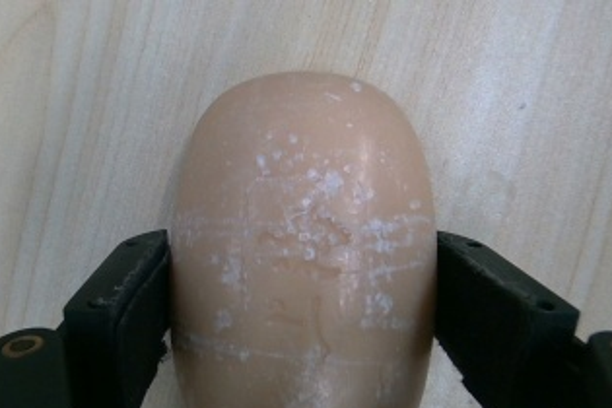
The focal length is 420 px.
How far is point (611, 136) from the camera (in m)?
0.10
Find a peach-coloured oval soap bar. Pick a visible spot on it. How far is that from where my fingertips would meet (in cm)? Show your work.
Where the fingertips would meet: pixel (298, 257), depth ≈ 11.2 cm
Peach-coloured oval soap bar: pixel (304, 218), depth ≈ 7.3 cm
Ahead = object depth - fingertip depth = 7.3 - 11.2 = -3.9 cm
Right of the fingertips ≈ -0.3 cm
Down from the fingertips ≈ -0.9 cm
Distance = √(ahead² + right² + down²) = √((-3.9)² + (-0.3)² + (-0.9)²) = 4.0 cm
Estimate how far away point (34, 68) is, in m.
0.11
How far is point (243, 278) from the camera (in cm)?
7.3
